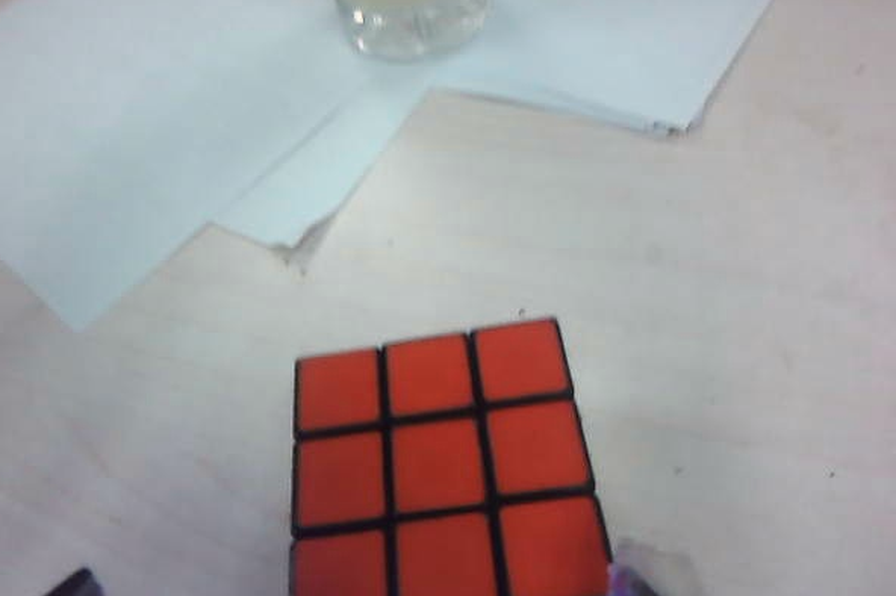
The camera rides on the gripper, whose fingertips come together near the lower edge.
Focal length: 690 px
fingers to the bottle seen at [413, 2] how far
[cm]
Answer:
22.0 cm
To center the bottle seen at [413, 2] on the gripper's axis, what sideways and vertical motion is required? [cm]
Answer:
right 0.2 cm / up 4.4 cm
